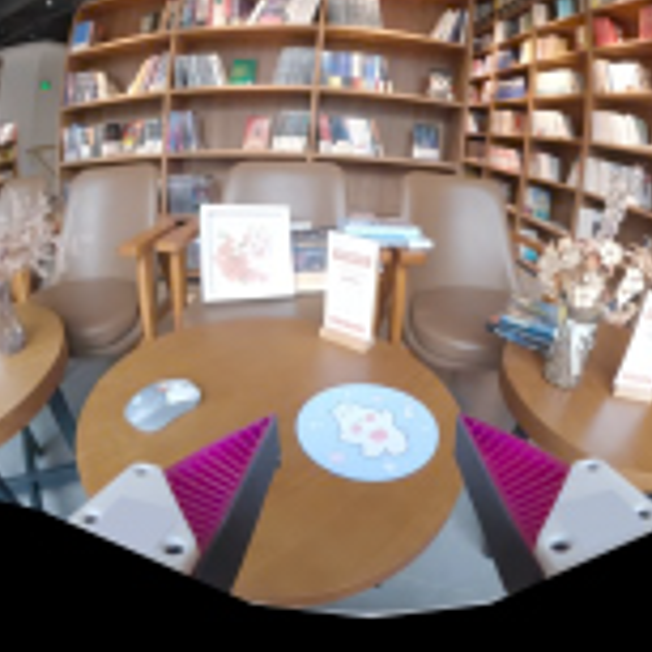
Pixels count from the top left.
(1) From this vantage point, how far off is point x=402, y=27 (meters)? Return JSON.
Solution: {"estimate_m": 1.75}
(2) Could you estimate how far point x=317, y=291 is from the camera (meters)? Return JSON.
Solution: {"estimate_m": 1.17}
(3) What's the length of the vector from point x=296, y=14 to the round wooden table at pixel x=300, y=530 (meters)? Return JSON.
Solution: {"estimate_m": 2.19}
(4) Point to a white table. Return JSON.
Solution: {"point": null}
